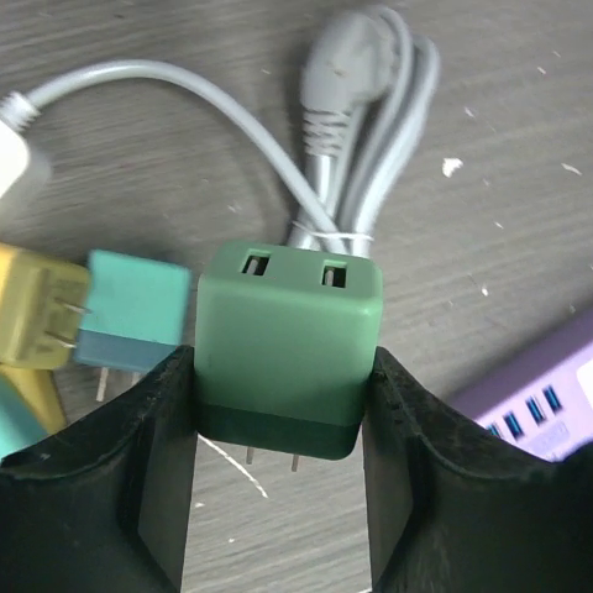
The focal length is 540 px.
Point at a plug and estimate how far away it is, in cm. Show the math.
Pixel: (16, 309)
Endpoints: (2, 363), (34, 252)
Size in the image = √((34 - 2)² + (363 - 252)²) = 116 px
Real size ≈ 4.0 cm
Depth = focal length · real size / size in the image = 540 · 4.0 / 116 = 18.6 cm
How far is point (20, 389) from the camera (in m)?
0.201
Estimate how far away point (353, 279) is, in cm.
12.0
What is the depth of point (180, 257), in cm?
23.7
